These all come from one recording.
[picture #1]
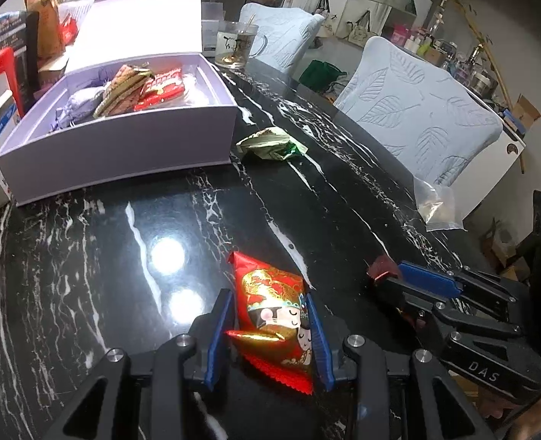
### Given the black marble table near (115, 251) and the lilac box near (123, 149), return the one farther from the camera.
The lilac box.

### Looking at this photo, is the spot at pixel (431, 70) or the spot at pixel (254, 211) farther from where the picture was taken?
The spot at pixel (431, 70).

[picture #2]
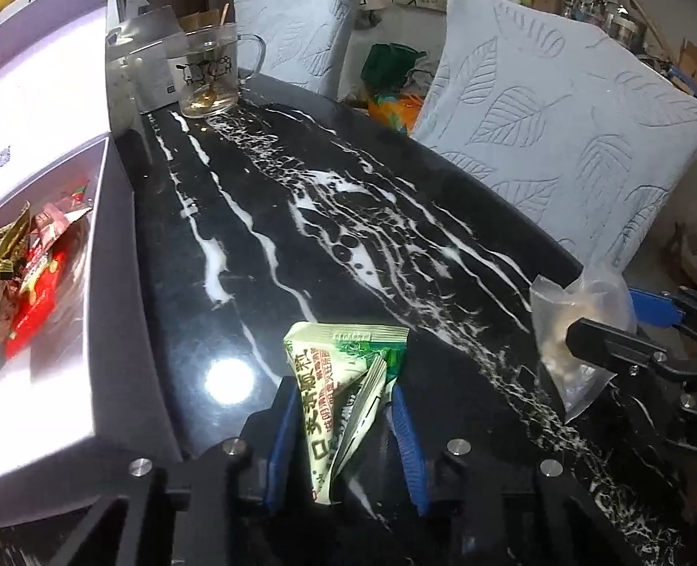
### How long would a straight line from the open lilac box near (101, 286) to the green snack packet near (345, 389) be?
~103 mm.

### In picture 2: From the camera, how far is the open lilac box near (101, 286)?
~98 mm.

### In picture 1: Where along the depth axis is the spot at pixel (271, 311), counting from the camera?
~94 mm.

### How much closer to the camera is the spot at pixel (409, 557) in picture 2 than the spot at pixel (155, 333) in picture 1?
22 mm.

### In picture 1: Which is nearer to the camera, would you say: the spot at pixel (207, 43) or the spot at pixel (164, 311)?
The spot at pixel (164, 311).

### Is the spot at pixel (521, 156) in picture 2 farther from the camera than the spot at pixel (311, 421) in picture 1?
Yes.

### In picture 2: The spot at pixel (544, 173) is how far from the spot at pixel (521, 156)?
~41 mm.

